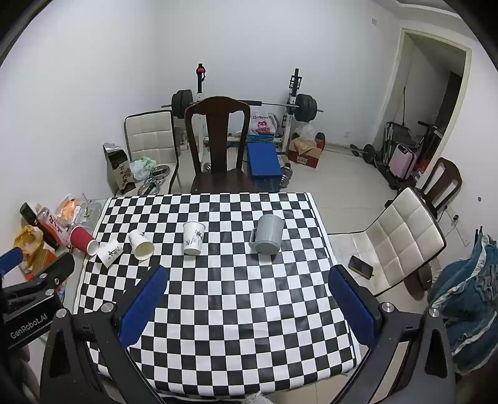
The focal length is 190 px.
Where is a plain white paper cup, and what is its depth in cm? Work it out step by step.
Location: (194, 230)
Edges: (194, 221), (194, 255)
Size in the image = 255 - 221 = 34 px
Actual size ≈ 9.5 cm
Depth = focal length · actual size / size in the image = 190 · 9.5 / 34 = 53.1 cm
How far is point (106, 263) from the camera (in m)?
0.441
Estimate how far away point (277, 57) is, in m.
1.467
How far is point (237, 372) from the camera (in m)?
0.329
